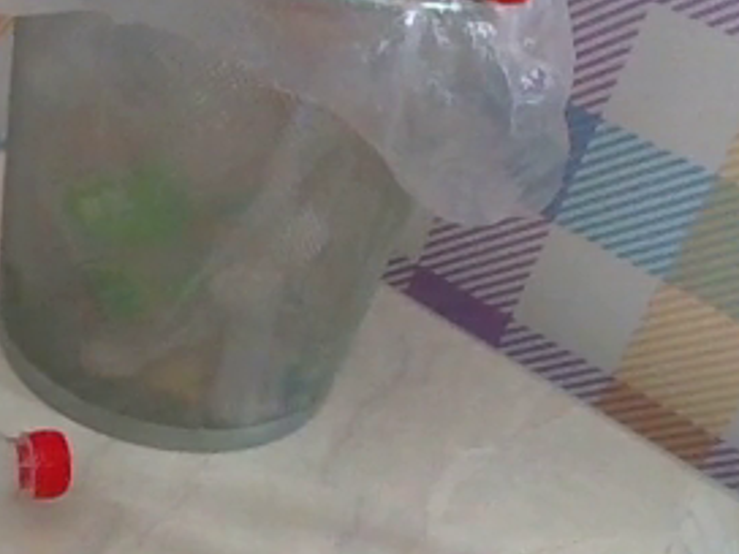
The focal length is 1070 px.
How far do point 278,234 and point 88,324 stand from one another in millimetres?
115

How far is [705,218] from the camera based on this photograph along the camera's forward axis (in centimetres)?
74.2

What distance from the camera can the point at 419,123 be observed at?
0.476 meters

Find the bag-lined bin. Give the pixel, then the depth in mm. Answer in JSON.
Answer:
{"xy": [175, 327], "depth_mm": 541}

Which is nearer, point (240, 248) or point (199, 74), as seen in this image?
point (199, 74)

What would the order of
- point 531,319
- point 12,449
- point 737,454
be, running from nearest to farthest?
point 12,449, point 737,454, point 531,319

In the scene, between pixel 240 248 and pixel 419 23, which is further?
pixel 240 248

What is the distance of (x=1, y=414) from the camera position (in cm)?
56.7

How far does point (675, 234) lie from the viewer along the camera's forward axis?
0.756 meters

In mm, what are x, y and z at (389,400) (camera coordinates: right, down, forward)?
(12, 78, 683)

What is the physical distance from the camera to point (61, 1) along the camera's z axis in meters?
0.442

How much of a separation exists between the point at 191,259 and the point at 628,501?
0.325 metres

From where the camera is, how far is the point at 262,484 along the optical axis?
0.585m

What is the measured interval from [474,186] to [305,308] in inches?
4.38

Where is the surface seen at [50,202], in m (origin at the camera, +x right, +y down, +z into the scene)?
(-0.160, -0.037, 0.526)

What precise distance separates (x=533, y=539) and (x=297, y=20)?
1.100ft

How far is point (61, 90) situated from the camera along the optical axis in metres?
0.491

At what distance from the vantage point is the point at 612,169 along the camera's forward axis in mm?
765
